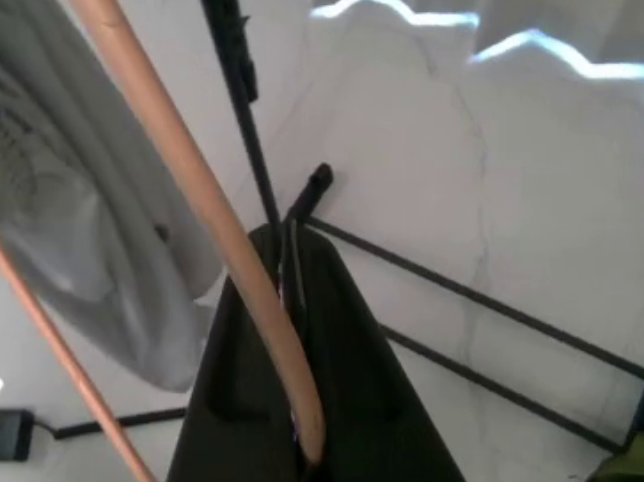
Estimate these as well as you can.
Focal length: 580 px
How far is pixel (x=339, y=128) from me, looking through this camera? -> 53.8 in
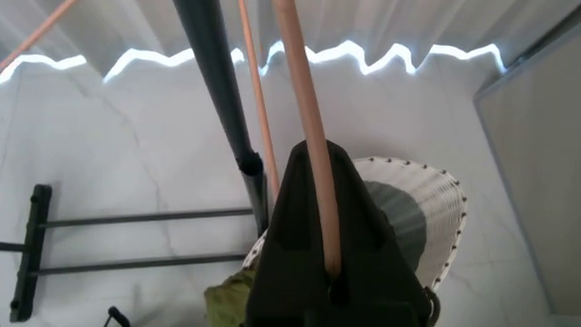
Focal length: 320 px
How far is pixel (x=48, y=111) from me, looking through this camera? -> 45.5 in
